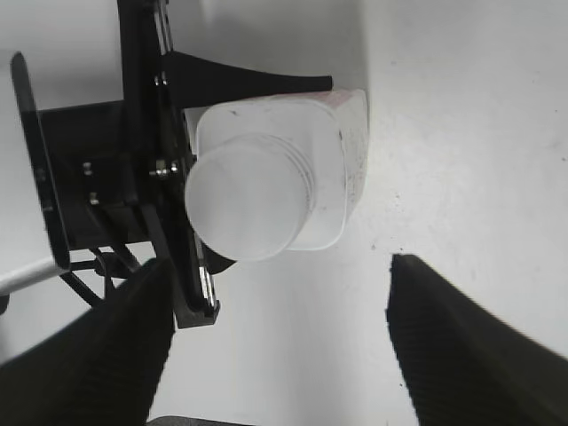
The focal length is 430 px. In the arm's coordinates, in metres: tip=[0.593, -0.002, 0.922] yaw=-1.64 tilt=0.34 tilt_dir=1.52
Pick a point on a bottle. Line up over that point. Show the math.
Bottle: pixel (333, 169)
Where the gripper would land: (322, 213)
Offset right in the picture ≈ 0.002 m
Offset up in the picture ≈ 0.015 m
Picture right, in the arm's axes = (cos(yaw), sin(yaw)) = (cos(-1.64), sin(-1.64)) = (-0.069, -0.998)
Picture up, in the arm's axes = (-sin(yaw), cos(yaw)) = (0.998, -0.069)
Move = offset right * picture right + offset up * picture up = 0.002 * (-0.069, -0.998) + 0.015 * (0.998, -0.069) = (0.015, -0.003) m
New position = tip + move = (0.593, -0.002) + (0.015, -0.003) = (0.608, -0.005) m
Distance to move = sqrt(0.015^2 + (-0.003)^2) = 0.015 m
Lined up before moving (within 0.02 m)? 0.015 < 0.02, so yes
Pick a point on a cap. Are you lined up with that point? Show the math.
Cap: pixel (247, 196)
Where the gripper would land: (322, 213)
Offset right in the picture ≈ -0.021 m
Offset up in the picture ≈ 0.014 m
Picture right, in the arm's axes = (cos(yaw), sin(yaw)) = (cos(-1.64), sin(-1.64)) = (-0.069, -0.998)
Picture up, in the arm's axes = (-sin(yaw), cos(yaw)) = (0.998, -0.069)
Move = offset right * picture right + offset up * picture up = -0.021 * (-0.069, -0.998) + 0.014 * (0.998, -0.069) = (0.015, 0.020) m
New position = tip + move = (0.593, -0.002) + (0.015, 0.020) = (0.608, 0.018) m
Distance to move = sqrt(0.015^2 + 0.020^2) = 0.025 m
Lined up (within 0.02 m)? 0.025 >= 0.02, so no
